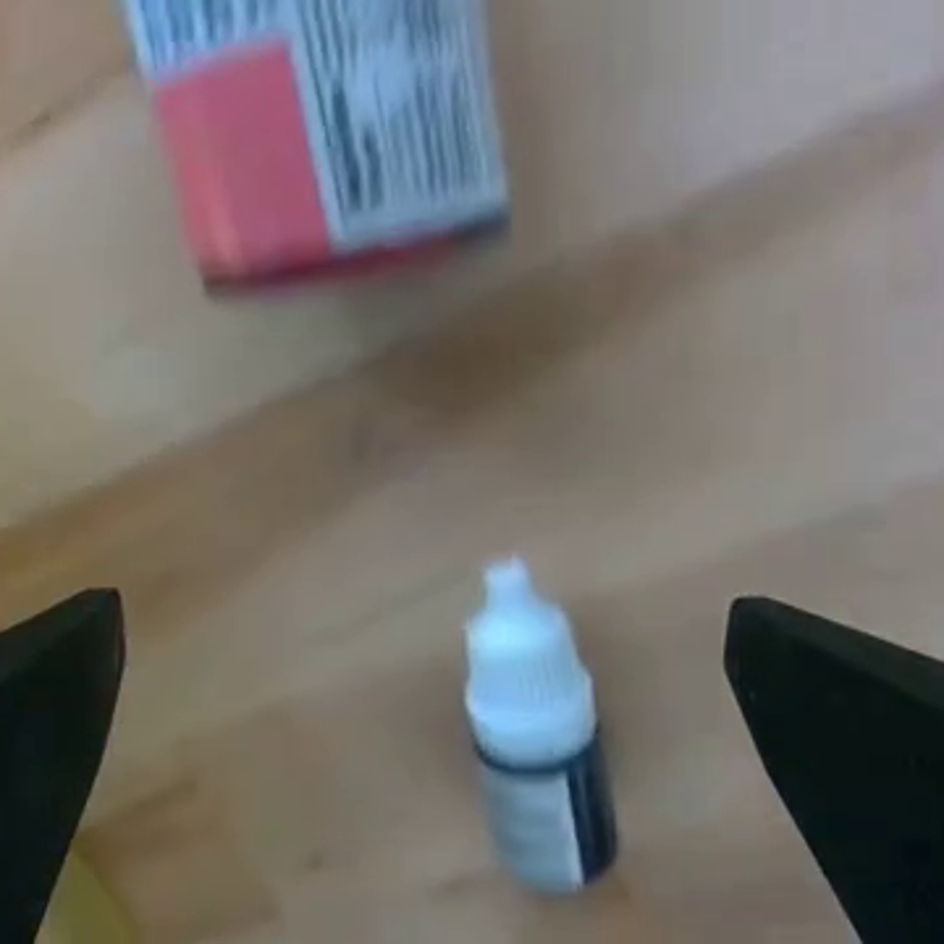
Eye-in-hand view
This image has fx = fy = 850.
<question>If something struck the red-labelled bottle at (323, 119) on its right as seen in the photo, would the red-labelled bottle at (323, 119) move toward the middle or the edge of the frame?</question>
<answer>The edge.</answer>
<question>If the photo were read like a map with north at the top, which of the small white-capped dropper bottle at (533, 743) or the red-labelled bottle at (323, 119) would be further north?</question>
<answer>The red-labelled bottle.</answer>
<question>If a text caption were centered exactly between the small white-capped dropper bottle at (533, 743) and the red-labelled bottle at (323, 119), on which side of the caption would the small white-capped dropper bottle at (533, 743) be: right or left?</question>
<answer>Right.</answer>
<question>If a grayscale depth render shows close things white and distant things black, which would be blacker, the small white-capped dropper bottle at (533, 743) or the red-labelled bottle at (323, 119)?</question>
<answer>The small white-capped dropper bottle.</answer>
